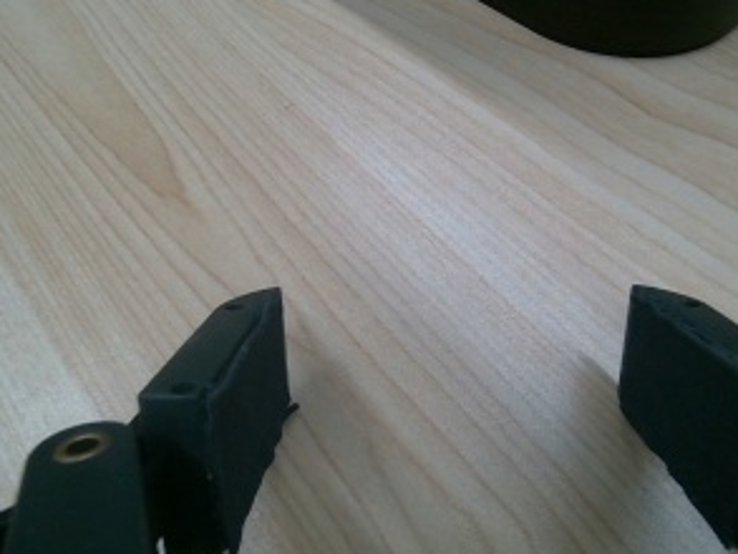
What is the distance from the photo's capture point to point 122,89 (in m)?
0.159

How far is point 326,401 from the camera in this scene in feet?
0.353

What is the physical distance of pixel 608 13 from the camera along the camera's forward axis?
5.69 inches

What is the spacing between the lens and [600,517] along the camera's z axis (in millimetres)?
93

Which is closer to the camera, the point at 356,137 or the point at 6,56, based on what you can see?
the point at 356,137

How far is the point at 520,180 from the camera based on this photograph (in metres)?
0.133

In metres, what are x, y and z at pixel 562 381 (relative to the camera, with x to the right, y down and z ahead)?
(0.039, 0.021, 0.106)

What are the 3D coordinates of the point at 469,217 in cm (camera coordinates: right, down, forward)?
(2.4, -1.4, 12.8)

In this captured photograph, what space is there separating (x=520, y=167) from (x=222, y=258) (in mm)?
75

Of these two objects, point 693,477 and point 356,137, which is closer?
point 693,477

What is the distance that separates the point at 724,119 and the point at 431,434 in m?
0.116

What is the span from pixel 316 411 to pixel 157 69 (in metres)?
0.114

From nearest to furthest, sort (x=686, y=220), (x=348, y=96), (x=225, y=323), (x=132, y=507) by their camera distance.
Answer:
(x=132, y=507) < (x=225, y=323) < (x=686, y=220) < (x=348, y=96)

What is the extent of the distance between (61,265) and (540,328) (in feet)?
0.352

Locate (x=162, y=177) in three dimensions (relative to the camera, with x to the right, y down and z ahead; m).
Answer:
(-0.051, -0.025, 0.141)

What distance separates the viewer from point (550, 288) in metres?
0.117

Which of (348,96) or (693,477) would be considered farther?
(348,96)

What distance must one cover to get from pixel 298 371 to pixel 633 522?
0.068 meters

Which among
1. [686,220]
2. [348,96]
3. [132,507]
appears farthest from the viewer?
[348,96]

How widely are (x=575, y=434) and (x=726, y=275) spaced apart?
0.172 feet

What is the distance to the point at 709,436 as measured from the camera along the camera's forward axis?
6.7 centimetres

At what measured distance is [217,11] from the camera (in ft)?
0.576

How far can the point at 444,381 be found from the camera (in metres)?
0.108
